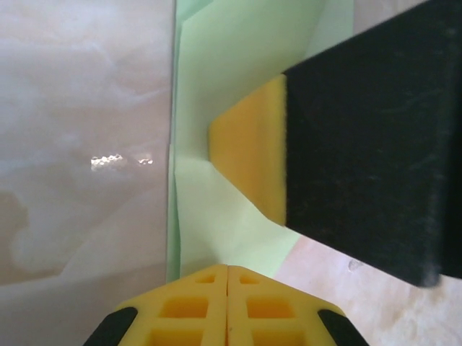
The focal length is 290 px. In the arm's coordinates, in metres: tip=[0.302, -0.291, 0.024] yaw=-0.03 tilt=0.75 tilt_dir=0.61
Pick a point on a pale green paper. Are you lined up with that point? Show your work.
Pale green paper: at (238, 42)
Spot straight below the gripper: (212, 270)
Gap right in the image ≈ 0.011 m
Gap up in the image ≈ 0.083 m
Image right, in the arm's axes = (cos(yaw), sin(yaw)) = (cos(-0.03), sin(-0.03)) = (1.000, -0.030)
Image up, in the arm's axes = (-sin(yaw), cos(yaw)) = (0.030, 1.000)
Move = gap right × image right + gap up × image up = 0.011 × (1.000, -0.030) + 0.083 × (0.030, 1.000) = (0.013, 0.083) m
New position = tip + move = (0.302, -0.291) + (0.013, 0.083) = (0.315, -0.208) m
Distance to move = √(0.013² + 0.083²) = 0.084 m
Lined up (within 0.02 m)? 0.084 ≥ 0.02, so no
